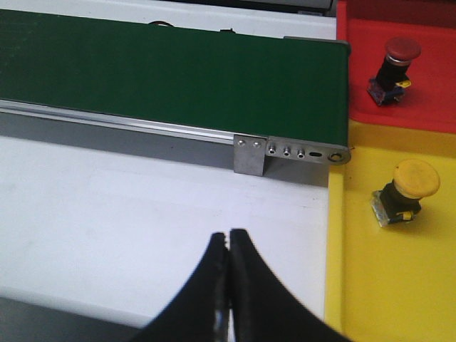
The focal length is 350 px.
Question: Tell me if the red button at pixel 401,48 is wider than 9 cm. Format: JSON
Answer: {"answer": false}

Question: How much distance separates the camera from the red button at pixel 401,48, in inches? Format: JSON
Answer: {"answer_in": 15.5}

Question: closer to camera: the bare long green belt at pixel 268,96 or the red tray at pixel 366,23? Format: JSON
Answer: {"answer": "bare long green belt"}

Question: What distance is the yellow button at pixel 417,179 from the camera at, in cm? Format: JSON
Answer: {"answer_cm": 30.3}

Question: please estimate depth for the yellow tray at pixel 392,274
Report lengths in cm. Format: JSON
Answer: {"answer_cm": 33.3}

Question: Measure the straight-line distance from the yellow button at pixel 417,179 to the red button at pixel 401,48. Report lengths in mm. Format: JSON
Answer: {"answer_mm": 172}

